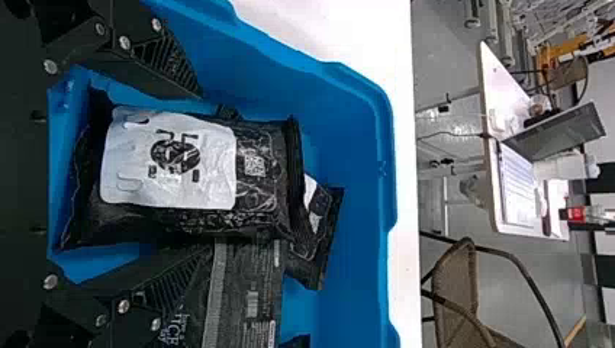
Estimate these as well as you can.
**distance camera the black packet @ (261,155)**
20.2 centimeters

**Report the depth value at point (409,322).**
40.8 centimeters

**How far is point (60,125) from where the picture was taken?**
14.7 centimeters

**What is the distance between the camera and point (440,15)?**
259.0 centimeters

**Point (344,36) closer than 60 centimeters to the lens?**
yes

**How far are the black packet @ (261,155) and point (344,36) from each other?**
23.8 centimeters

